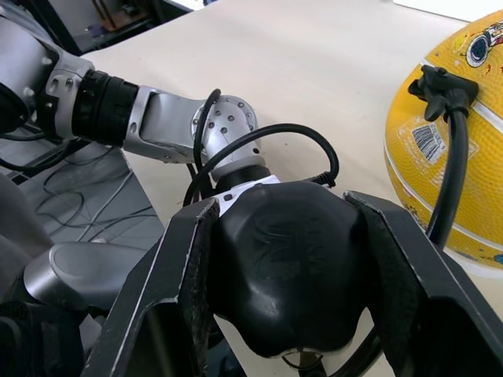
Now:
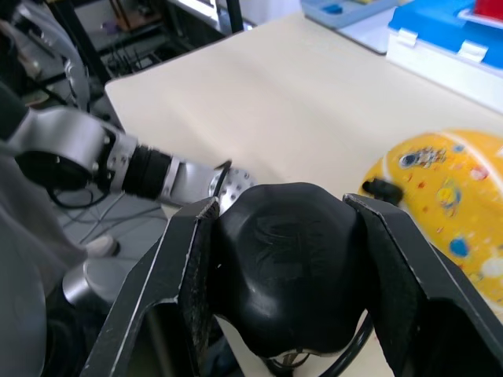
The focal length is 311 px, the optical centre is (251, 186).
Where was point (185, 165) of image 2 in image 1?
[157, 96]
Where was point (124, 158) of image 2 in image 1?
[70, 80]
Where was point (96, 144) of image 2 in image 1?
[29, 63]
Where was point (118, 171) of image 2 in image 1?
[62, 99]
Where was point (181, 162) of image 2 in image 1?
[152, 92]
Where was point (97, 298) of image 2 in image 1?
[67, 289]
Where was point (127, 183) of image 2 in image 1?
[78, 120]
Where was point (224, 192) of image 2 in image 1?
[211, 124]
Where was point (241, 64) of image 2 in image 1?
[229, 21]
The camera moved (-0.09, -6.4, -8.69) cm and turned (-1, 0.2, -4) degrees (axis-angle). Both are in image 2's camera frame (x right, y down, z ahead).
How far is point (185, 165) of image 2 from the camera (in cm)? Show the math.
Same point in image 1: (157, 96)
Lens distortion: small
Without the rotation = (157, 96) rotated by (1, -0.2, 4) degrees = (162, 84)
Parallax in y = 84 - 165 = -81 px
Pixels from centre = 84 - 186 = -102 px
Depth = (focal length × move down - pixels from centre × move ahead) / parallax = (311 × (-6.4) - (-102) × (-8.69)) / (-81) = (-1990.4 - 886.38) / (-81) = -2876.78 / (-81) = 35.5 cm
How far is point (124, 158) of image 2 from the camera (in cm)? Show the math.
Same point in image 1: (70, 80)
Lens distortion: small
Without the rotation = (70, 80) rotated by (1, -0.2, 4) degrees = (75, 61)
Parallax in y = 61 - 158 = -97 px
Pixels from centre = 61 - 186 = -125 px
Depth = (focal length × move down - pixels from centre × move ahead) / parallax = (311 × (-6.4) - (-125) × (-8.69)) / (-97) = (-1990.4 - 1086.25) / (-97) = -3076.65 / (-97) = 31.7 cm
